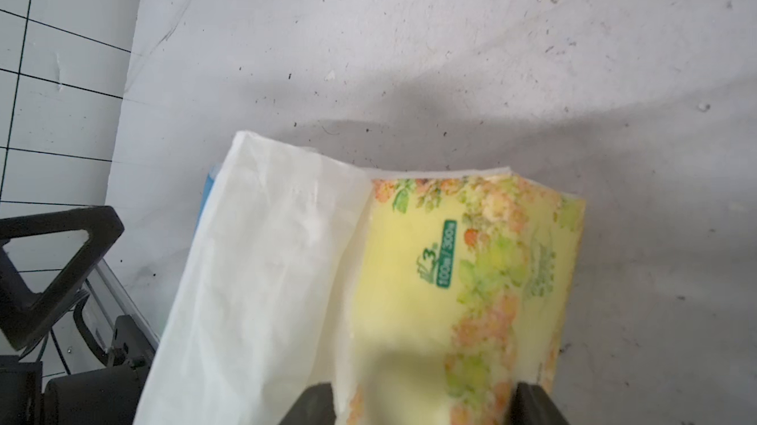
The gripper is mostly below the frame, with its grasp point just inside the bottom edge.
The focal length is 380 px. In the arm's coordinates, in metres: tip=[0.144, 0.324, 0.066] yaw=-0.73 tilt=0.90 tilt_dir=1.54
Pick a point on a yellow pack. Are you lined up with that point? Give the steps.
Yellow pack: pixel (411, 296)
Going straight down, the gripper lands at: (427, 406)
Gap right in the picture ≈ 0.001 m
Gap up in the picture ≈ 0.025 m
Picture right, in the arm's axes = (cos(yaw), sin(yaw)) = (cos(-0.73), sin(-0.73)) = (0.745, -0.667)
Picture up, in the arm's axes = (-sin(yaw), cos(yaw)) = (0.667, 0.745)
Move = gap right * picture right + gap up * picture up = 0.001 * (0.745, -0.667) + 0.025 * (0.667, 0.745) = (0.017, 0.018) m
New position = tip + move = (0.144, 0.324) + (0.017, 0.018) = (0.161, 0.342) m
Length of the move = sqrt(0.017^2 + 0.018^2) = 0.025 m
Lined up (within 0.02 m)? 0.025 >= 0.02, so no
